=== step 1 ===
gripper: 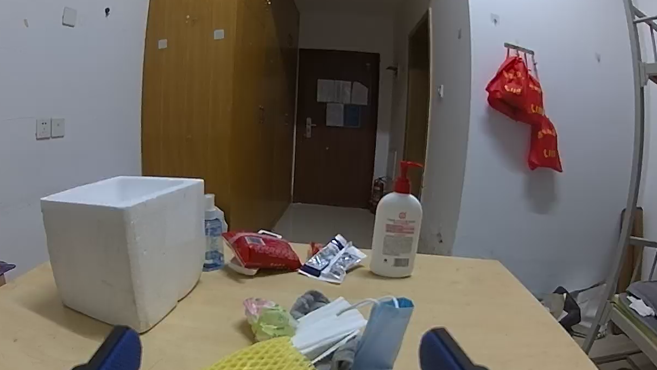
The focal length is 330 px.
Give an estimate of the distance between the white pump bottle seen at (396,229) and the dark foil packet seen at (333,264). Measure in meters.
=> 0.123 metres.
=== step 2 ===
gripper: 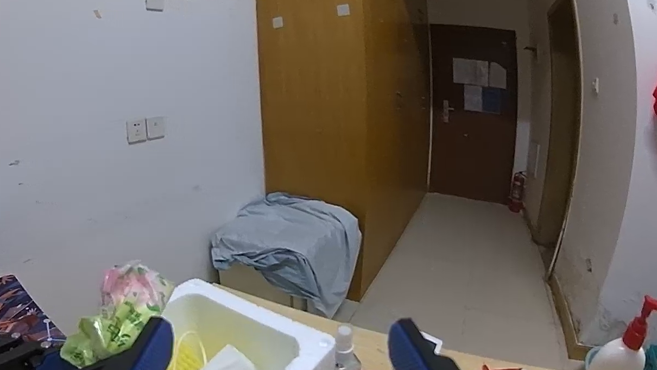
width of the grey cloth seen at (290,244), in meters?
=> 0.658 metres.
